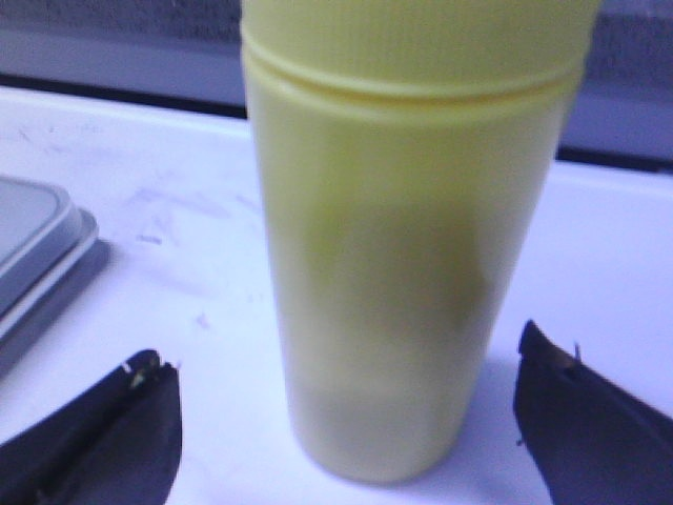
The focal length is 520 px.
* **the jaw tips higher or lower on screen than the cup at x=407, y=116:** lower
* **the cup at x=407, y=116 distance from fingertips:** 2.5 inches
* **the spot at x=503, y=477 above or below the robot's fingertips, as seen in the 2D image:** below
